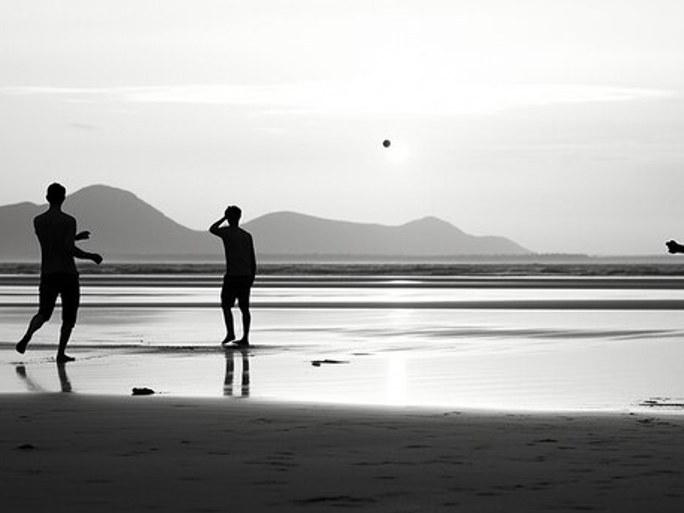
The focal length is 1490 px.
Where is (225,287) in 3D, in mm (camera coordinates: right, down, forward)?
(-1665, 438, 21386)

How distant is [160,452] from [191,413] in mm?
2315

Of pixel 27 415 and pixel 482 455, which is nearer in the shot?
pixel 482 455

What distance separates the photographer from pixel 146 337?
2327 centimetres

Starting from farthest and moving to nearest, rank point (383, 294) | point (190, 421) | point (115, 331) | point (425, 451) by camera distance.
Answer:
point (383, 294) > point (115, 331) > point (190, 421) > point (425, 451)

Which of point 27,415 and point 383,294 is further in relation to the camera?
point 383,294

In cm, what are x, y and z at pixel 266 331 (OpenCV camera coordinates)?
(-128, 127, 2517)

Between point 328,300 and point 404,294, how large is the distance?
674 centimetres

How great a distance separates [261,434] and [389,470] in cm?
193

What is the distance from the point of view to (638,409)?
1235cm

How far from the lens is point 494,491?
7957 millimetres

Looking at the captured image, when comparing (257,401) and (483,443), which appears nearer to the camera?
(483,443)

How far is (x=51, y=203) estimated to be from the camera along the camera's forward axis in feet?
58.8

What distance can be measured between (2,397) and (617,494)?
7.00 metres

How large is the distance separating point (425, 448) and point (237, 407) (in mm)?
2947

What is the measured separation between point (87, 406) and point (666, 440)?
494 cm

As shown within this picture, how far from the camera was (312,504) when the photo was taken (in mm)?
7551

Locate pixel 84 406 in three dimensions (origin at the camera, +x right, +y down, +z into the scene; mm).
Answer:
(-2145, 1247, 12456)

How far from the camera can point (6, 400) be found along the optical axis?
12.9 meters

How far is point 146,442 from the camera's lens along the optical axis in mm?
10040

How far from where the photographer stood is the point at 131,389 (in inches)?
553

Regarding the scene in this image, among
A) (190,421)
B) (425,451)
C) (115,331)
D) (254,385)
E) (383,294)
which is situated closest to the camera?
(425,451)

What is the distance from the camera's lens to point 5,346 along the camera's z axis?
830 inches
